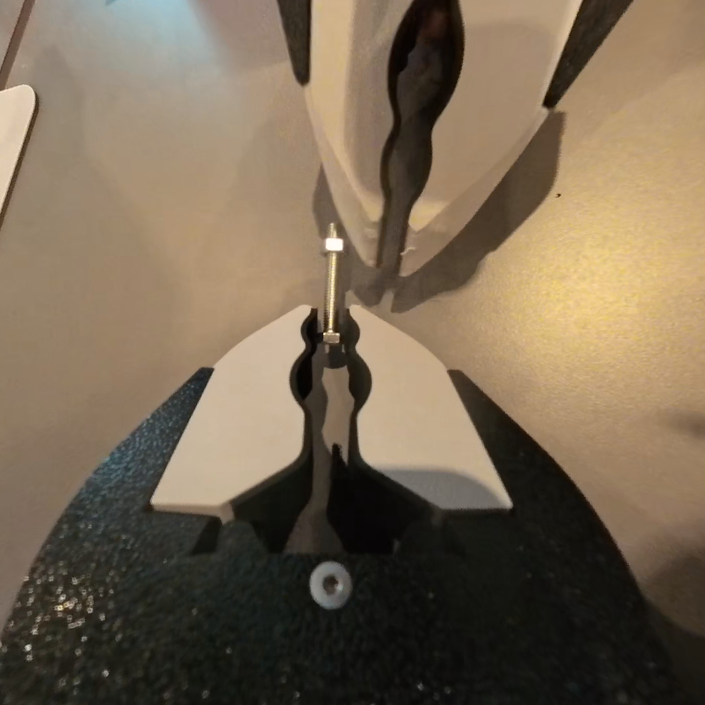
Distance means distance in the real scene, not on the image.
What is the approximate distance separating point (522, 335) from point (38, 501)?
0.823 ft

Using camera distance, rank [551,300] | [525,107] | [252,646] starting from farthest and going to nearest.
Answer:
[551,300]
[525,107]
[252,646]

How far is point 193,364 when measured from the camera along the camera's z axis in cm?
16.9

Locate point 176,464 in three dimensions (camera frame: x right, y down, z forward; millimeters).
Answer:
(-35, 21, 69)

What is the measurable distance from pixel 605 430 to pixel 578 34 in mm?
104

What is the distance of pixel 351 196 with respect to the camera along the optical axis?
0.346 feet

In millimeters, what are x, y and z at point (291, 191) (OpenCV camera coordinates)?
(-30, -79, 167)

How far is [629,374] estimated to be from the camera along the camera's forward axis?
0.382 ft

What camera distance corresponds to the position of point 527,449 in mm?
78

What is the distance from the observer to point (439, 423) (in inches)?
3.25

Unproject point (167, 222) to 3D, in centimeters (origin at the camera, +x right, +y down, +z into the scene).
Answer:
(-10.4, -7.4, 19.0)

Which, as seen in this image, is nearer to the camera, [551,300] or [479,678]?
[479,678]

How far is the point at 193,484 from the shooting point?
0.066 meters

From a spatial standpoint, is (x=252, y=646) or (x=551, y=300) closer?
(x=252, y=646)

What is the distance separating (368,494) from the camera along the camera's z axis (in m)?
0.074

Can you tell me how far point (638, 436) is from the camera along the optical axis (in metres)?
0.114

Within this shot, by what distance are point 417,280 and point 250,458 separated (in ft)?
0.318

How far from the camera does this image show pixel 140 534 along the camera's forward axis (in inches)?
2.29

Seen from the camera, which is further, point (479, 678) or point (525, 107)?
point (525, 107)

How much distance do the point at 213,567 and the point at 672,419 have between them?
5.02 inches

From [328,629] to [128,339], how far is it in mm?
186

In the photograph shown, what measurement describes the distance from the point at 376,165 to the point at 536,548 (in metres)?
0.095

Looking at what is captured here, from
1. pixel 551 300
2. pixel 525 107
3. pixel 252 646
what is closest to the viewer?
pixel 252 646
